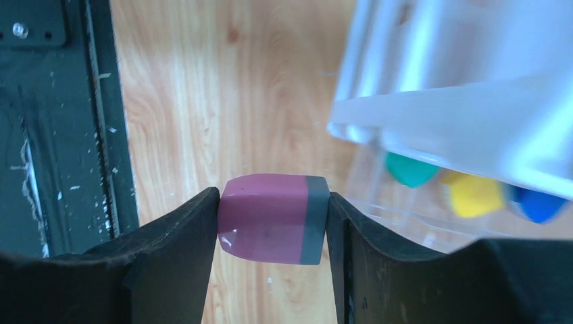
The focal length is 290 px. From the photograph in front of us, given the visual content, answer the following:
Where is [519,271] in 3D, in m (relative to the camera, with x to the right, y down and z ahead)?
(0.026, 0.012, 0.031)

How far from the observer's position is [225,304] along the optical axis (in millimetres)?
340

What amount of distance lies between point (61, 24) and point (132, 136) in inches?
4.70

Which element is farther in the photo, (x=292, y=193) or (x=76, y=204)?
(x=76, y=204)

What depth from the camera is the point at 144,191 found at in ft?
1.011

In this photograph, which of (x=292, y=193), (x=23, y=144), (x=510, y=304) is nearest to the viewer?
(x=510, y=304)

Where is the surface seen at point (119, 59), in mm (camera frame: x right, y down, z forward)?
(-162, -101, 285)

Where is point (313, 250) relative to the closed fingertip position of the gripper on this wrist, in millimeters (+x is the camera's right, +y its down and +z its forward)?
(20, 24, -13)

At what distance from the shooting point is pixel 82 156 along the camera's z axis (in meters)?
0.295

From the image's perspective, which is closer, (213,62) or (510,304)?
(510,304)

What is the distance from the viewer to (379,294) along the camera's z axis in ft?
0.203

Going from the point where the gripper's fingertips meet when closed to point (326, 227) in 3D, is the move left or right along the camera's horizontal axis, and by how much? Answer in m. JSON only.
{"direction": "right", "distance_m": 0.026}

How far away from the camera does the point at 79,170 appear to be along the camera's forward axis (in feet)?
0.972

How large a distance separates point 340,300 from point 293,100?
0.238 meters

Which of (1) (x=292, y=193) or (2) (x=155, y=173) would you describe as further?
(2) (x=155, y=173)

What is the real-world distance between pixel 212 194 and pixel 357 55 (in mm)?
242

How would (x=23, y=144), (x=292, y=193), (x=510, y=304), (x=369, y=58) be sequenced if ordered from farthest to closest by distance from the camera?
(x=23, y=144) > (x=369, y=58) > (x=292, y=193) > (x=510, y=304)

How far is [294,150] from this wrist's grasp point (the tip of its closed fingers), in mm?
175

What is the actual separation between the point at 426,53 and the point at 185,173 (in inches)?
9.79

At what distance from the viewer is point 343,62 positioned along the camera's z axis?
1.023 ft

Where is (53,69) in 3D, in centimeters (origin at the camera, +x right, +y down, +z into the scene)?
(-22.3, -8.8, 27.8)

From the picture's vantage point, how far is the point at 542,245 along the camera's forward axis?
34 millimetres

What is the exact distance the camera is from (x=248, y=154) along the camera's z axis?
1.036ft

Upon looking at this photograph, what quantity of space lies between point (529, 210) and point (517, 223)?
145mm

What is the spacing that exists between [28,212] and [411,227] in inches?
16.62

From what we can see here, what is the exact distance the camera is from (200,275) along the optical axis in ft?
0.366

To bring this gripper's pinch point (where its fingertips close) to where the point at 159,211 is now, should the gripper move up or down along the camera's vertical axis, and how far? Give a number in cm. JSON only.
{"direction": "down", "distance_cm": 3.8}
